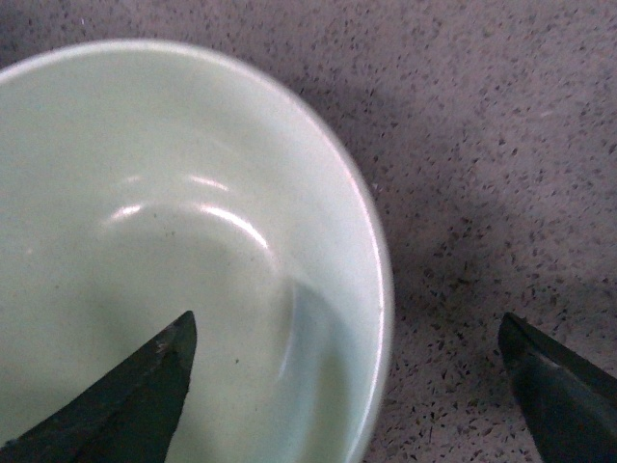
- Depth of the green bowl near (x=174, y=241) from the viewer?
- The camera is 13.5cm from the green bowl near (x=174, y=241).
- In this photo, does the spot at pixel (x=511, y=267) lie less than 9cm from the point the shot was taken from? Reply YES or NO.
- NO
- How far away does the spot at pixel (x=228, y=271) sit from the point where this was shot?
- The depth is 13.1cm.
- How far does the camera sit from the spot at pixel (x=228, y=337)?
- It's roughly 12.6cm from the lens.
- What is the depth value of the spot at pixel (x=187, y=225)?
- 13.5cm.
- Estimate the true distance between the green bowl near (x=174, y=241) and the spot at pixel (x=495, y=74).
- My estimate is 13.3cm.
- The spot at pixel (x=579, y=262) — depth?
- Depth: 12.7cm.
